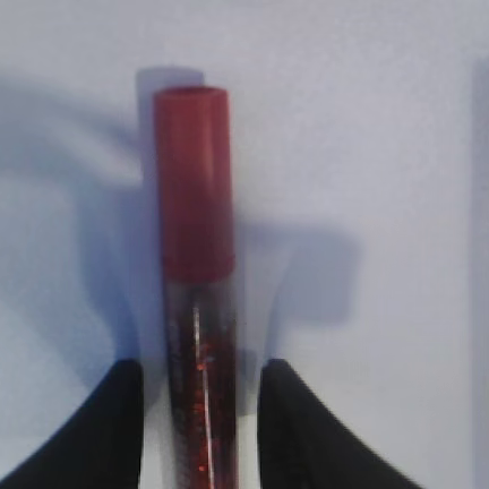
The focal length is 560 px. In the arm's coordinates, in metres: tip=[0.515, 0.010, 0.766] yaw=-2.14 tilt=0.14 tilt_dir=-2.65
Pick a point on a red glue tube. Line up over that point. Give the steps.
Red glue tube: pixel (198, 328)
Going straight down, the gripper lands at: (200, 399)
Error right in the image ≈ -0.002 m
Error up in the image ≈ 0.024 m
Image right, in the arm's axes = (cos(yaw), sin(yaw)) = (cos(-2.14), sin(-2.14)) = (-0.539, -0.842)
Image up, in the arm's axes = (-sin(yaw), cos(yaw)) = (0.842, -0.539)
Move = error right × image right + error up × image up = -0.002 × (-0.539, -0.842) + 0.024 × (0.842, -0.539) = (0.021, -0.011) m
Target = tip + move = (0.515, 0.010) + (0.021, -0.011) = (0.536, -0.001) m
Length of the move = √(0.021² + (-0.011)²) = 0.024 m
Lined up before moving (within 0.02 m)? 0.024 ≥ 0.02, so no
